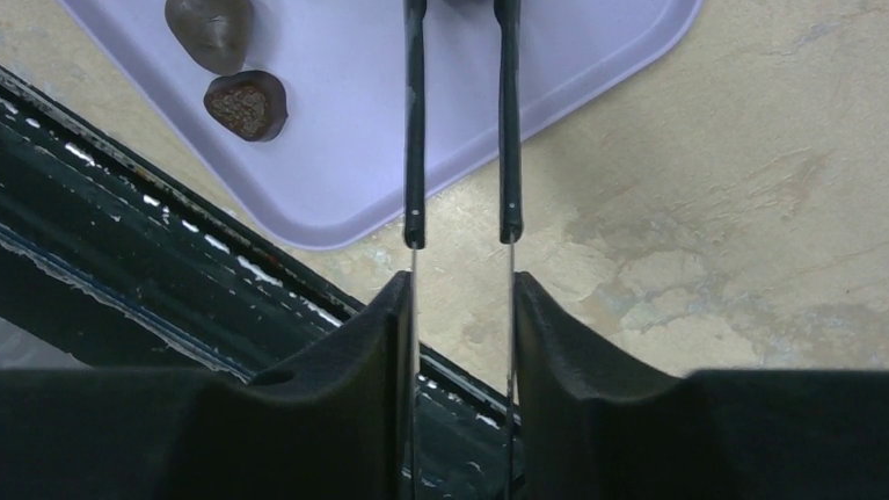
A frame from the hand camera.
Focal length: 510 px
Q: If I poke the chocolate at (246, 94) on its right side, will it slide toward the centre of the photo?
A: no
Q: What sign is the chocolate at (246, 94)'s horizontal offset from centre if rightward counts as positive, positive or negative?
A: negative
